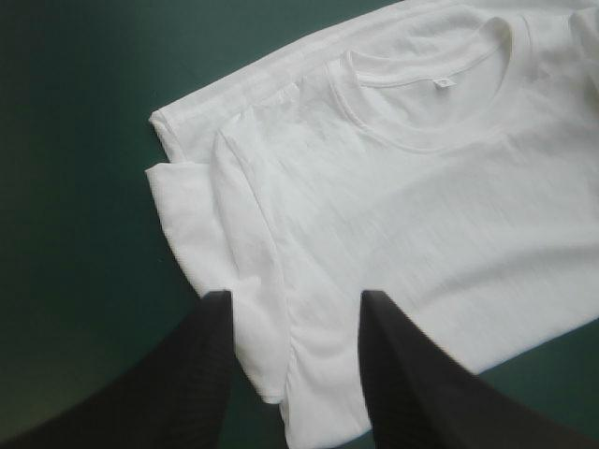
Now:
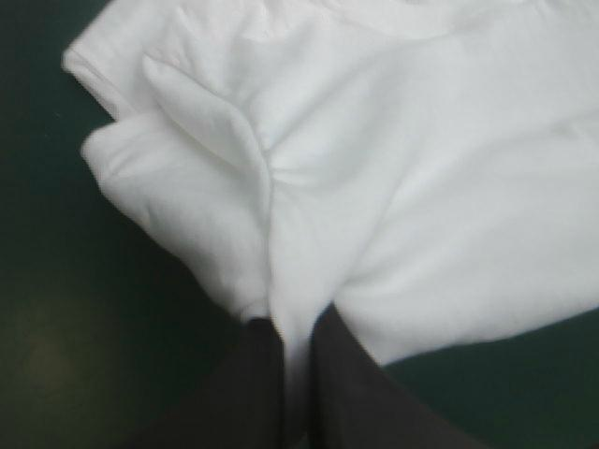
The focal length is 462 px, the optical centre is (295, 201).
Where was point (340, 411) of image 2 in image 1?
on the gripper
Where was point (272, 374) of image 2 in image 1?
on the gripper
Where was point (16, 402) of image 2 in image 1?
out of view
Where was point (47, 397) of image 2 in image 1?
out of view
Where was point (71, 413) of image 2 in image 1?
out of view
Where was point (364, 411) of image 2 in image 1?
on the gripper
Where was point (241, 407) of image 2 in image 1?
on the gripper
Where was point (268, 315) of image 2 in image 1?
on the gripper
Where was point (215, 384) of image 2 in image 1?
on the gripper
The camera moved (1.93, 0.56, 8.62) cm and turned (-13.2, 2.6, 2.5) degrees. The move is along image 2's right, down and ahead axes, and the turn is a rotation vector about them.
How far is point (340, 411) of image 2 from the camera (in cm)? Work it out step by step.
Match in image 1: it moves with the camera, so can't triangulate
Depth by eye ≈ 6.7 cm
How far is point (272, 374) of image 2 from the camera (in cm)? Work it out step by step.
Match in image 1: it moves with the camera, so can't triangulate
Depth by eye ≈ 7.9 cm
